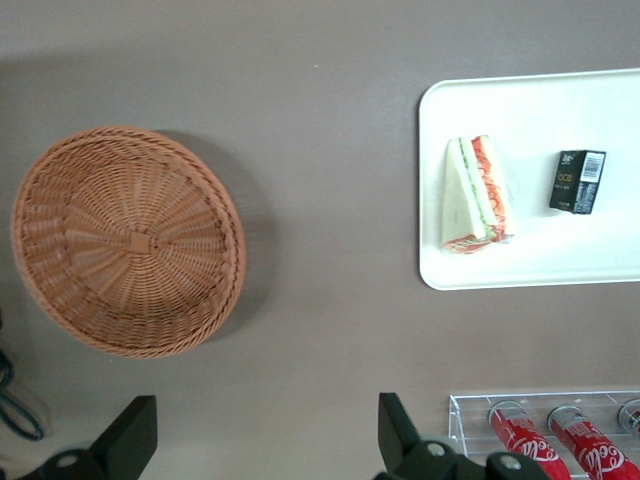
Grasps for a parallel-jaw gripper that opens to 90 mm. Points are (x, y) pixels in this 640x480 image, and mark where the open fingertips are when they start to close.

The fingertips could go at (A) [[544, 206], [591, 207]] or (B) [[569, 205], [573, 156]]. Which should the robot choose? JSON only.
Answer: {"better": "A", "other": "too_narrow"}

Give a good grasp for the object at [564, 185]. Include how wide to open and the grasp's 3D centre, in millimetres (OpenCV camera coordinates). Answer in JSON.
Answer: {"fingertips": [[564, 215], [578, 146]], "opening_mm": 84, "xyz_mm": [304, -78, 471]}

